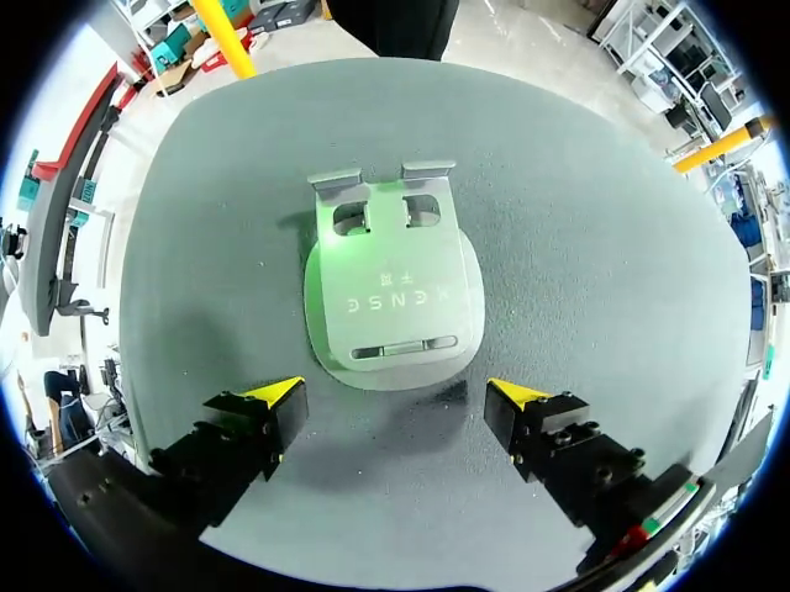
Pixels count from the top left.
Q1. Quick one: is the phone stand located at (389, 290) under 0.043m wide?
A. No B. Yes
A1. A

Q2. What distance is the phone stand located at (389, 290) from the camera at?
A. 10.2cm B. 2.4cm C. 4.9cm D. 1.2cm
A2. A

